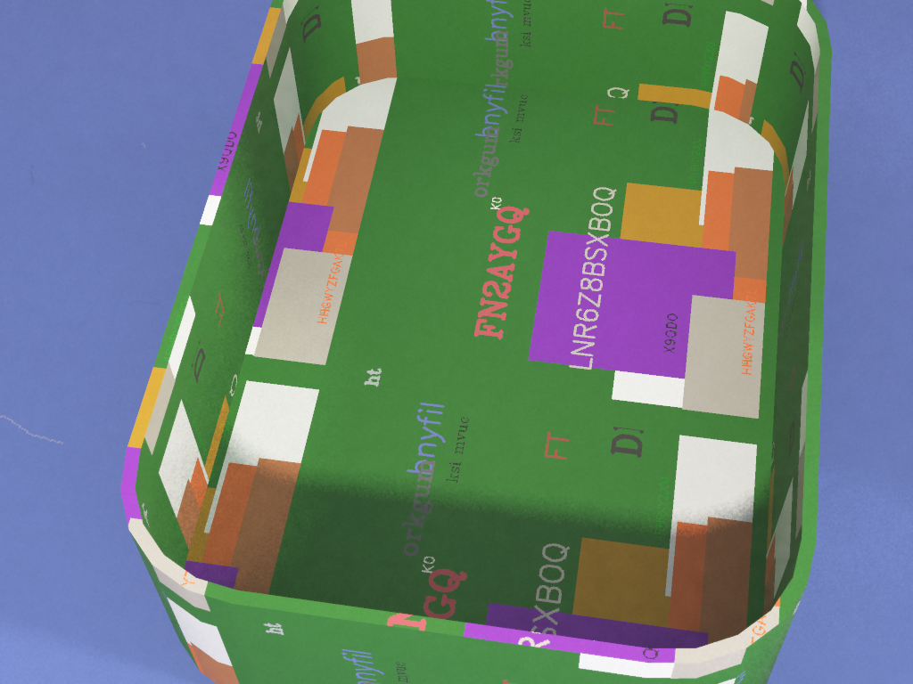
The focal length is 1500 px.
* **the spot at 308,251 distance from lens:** 15.1 inches
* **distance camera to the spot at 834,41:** 16.7 inches
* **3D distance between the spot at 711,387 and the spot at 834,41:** 5.0 inches
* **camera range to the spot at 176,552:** 12.8 inches
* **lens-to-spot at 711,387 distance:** 14.1 inches
